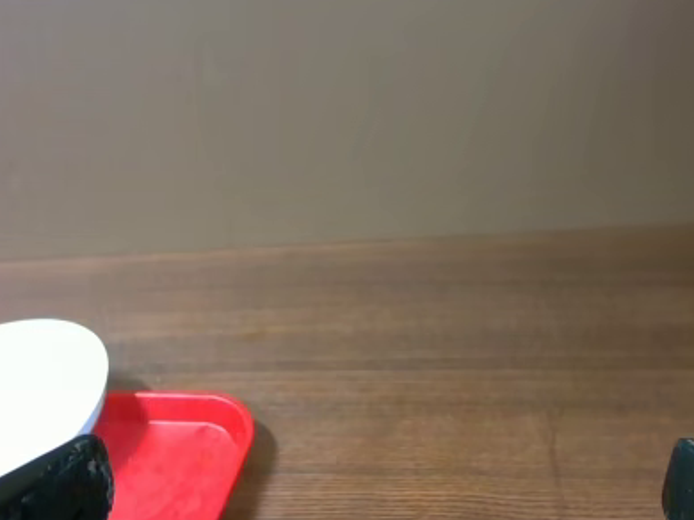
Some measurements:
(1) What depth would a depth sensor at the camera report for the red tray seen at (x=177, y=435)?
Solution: Around 37.1 centimeters.
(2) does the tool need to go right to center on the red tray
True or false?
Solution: false
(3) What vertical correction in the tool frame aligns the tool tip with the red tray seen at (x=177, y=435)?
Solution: 19.0 centimeters down.
